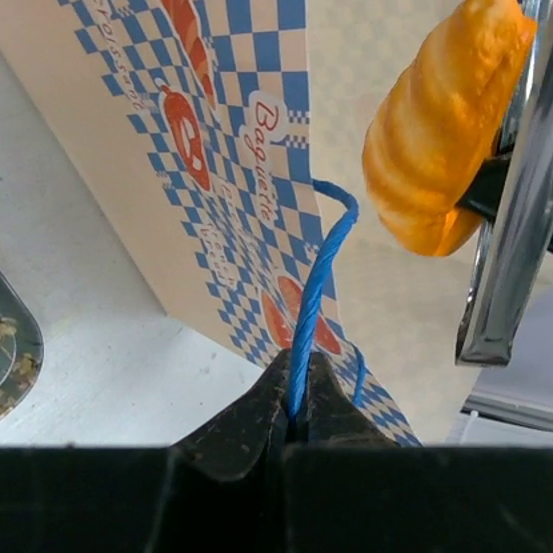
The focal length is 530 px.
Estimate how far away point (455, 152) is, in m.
0.190
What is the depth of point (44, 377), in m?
0.383
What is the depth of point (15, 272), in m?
0.355
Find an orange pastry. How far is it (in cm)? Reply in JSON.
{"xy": [433, 128], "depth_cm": 18.6}
